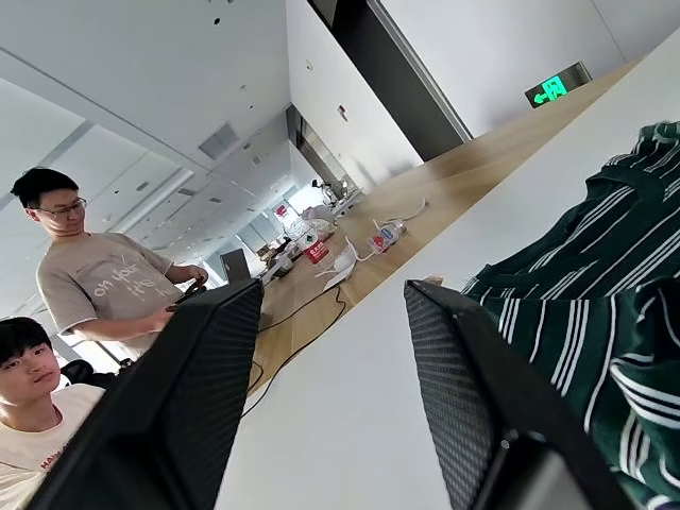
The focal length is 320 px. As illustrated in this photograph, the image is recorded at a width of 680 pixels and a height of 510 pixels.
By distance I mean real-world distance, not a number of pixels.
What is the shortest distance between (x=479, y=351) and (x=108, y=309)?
4.276ft

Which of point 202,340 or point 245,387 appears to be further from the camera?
point 245,387

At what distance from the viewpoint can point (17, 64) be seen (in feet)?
5.275

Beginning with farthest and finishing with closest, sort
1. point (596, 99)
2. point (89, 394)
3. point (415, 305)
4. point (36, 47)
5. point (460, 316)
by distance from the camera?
point (36, 47) → point (89, 394) → point (596, 99) → point (415, 305) → point (460, 316)

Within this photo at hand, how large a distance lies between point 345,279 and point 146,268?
0.948 meters

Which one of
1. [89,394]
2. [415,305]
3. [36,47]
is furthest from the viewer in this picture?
[36,47]

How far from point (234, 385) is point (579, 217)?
328 millimetres

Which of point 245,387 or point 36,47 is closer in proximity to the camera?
point 245,387

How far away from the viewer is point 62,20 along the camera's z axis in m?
1.616

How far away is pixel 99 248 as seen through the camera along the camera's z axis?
3.784ft

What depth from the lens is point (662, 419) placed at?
0.391 ft

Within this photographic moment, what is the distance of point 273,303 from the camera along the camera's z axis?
3.426 feet

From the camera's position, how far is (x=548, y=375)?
0.176 m

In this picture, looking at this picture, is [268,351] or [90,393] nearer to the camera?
[268,351]

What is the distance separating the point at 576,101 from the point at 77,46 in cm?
247.4

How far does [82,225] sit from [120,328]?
0.419 metres

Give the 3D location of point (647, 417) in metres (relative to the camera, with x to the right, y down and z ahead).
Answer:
(0.120, 0.057, 0.124)

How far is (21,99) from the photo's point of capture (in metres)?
1.866

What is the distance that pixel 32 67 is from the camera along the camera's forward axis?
1686 mm

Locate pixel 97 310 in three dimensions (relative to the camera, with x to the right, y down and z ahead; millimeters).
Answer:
(-807, 128, 1067)

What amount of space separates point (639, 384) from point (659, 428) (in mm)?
18

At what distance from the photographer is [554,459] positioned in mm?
45

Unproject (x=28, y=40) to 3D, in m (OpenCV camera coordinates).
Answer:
(-1.580, -1.169, 1.558)
